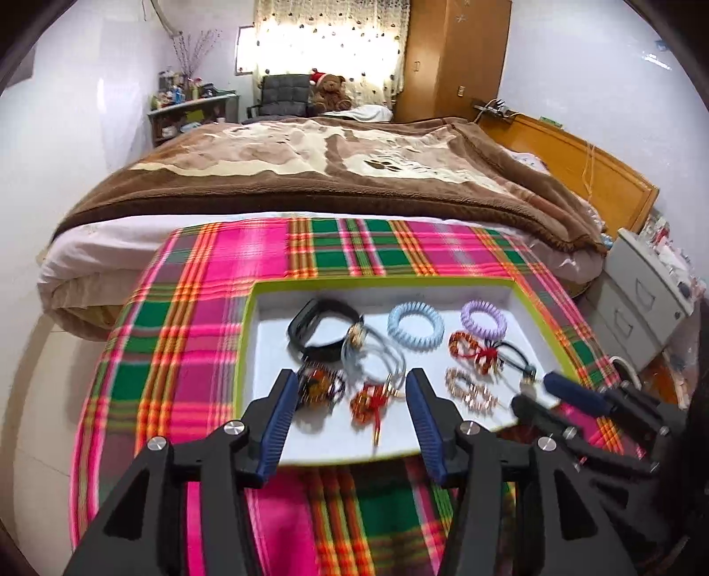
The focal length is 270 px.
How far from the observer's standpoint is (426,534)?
12.4cm

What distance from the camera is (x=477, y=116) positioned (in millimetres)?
1510

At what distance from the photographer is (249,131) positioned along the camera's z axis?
1.124 m

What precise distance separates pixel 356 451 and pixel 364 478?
0.064 feet

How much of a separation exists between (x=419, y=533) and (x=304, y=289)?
0.213m

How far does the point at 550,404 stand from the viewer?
7.59 inches

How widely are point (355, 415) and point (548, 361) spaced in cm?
20.1

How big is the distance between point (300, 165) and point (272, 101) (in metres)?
1.802

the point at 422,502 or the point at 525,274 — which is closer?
the point at 422,502

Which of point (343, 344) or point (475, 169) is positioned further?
point (475, 169)

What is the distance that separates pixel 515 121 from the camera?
1.254 metres

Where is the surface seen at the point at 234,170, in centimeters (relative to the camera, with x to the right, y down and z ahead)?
(-31.5, -36.5, 62.8)

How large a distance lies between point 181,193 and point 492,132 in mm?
1989

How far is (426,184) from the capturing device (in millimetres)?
674

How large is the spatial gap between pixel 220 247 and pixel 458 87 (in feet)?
6.791

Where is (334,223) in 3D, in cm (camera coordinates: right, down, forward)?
(-2.2, -11.5, 36.9)

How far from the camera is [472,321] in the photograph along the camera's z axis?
0.250 m

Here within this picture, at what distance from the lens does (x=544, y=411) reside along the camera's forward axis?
0.386ft

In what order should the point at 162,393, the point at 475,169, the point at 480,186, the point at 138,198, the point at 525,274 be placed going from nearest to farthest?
the point at 162,393 → the point at 525,274 → the point at 138,198 → the point at 480,186 → the point at 475,169

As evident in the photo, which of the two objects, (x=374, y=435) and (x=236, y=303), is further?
(x=236, y=303)

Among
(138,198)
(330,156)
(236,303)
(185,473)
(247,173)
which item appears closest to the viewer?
(185,473)

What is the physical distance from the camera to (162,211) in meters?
0.425

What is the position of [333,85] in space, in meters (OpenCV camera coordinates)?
(-0.141, -1.900, 1.794)
